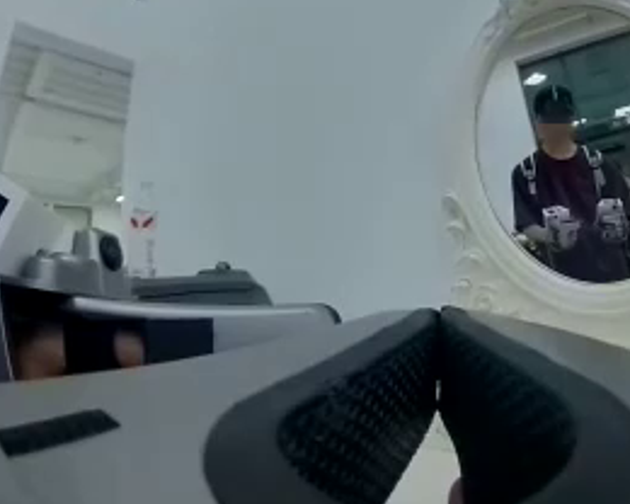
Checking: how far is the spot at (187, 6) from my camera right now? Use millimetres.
roughly 1687 mm

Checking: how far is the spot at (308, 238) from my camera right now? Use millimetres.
roughly 1078 mm

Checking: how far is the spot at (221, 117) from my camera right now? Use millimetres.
roughly 1386 mm

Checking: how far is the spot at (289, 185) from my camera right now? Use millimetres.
roughly 1123 mm

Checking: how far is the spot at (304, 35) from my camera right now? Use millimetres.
roughly 1053 mm

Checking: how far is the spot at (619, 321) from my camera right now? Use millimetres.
roughly 526 mm

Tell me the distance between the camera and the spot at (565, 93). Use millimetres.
roughly 561 mm

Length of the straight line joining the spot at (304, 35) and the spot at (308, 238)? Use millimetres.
roughly 635 mm

